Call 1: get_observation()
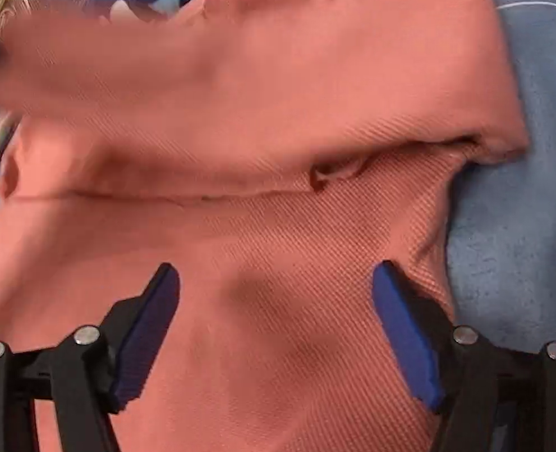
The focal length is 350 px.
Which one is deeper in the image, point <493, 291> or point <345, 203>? point <345, 203>
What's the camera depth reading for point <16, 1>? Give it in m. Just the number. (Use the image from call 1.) 0.801
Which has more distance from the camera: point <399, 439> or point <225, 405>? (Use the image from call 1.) point <225, 405>
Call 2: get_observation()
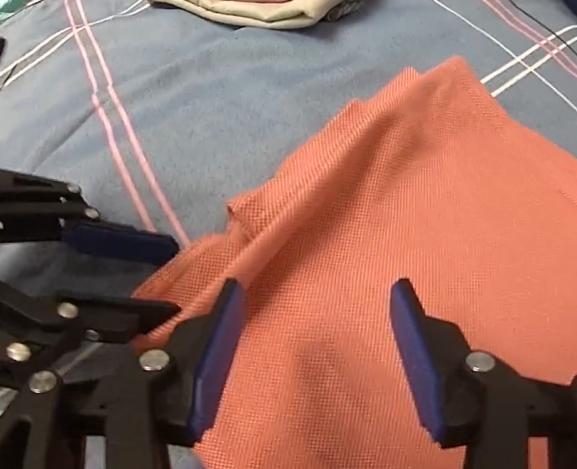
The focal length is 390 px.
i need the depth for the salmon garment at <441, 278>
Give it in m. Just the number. 0.178
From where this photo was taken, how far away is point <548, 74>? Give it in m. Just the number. 0.234
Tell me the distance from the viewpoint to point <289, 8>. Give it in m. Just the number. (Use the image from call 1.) 0.192
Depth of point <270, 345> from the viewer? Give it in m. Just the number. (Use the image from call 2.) 0.173
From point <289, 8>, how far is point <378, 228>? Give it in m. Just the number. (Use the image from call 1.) 0.163
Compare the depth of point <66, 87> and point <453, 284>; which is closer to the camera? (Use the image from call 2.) point <453, 284>
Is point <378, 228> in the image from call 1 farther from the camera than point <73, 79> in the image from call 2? nope
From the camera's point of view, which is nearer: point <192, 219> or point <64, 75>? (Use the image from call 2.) point <192, 219>
